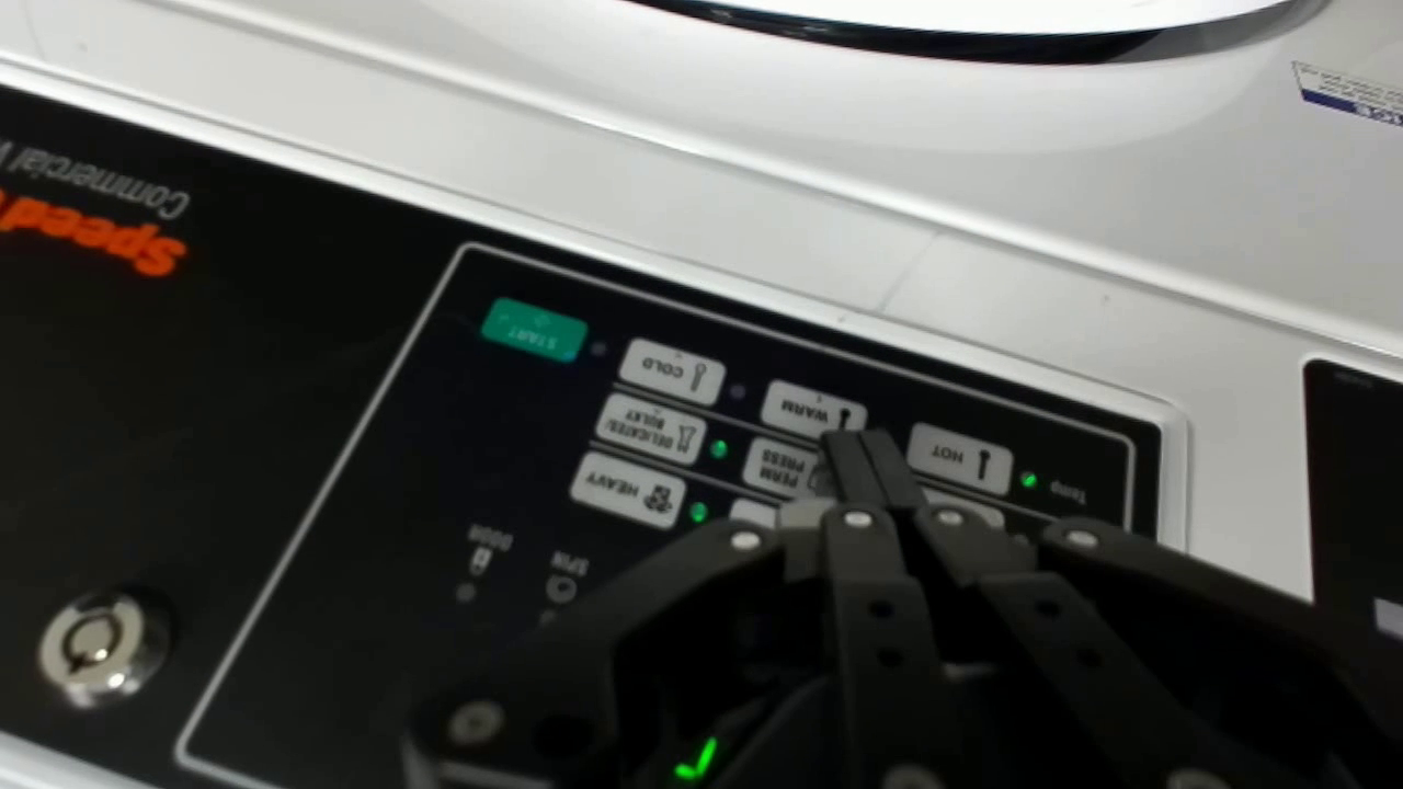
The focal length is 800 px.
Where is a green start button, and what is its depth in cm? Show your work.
Position in the image: (533, 330)
Edges: (487, 315), (581, 344)
Size in the image = sqrt((581 - 487)^2 + (344 - 315)^2) = 98 px
True size: about 2.4 cm
Depth = focal length * true size / size in the image = 800 * 2.4 / 98 = 19.6 cm
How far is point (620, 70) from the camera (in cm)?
25.4
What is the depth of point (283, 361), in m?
0.182
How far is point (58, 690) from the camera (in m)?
0.147
